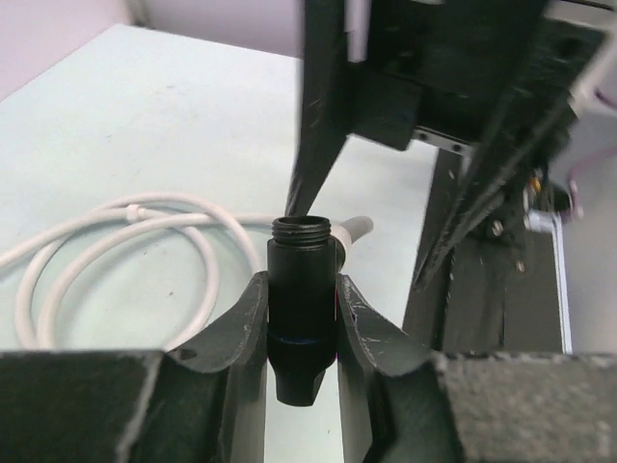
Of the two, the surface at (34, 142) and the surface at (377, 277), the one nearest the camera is the surface at (377, 277).
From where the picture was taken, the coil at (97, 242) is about 429 mm away.
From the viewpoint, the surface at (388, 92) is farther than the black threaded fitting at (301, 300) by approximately 75 mm.
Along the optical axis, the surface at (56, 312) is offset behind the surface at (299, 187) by 193 mm.
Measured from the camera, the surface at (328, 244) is 134 mm away.
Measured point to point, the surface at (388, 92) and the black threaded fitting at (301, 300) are 133 mm apart.
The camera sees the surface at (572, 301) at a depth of 428 mm.
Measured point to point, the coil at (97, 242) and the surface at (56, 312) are 85 mm apart.
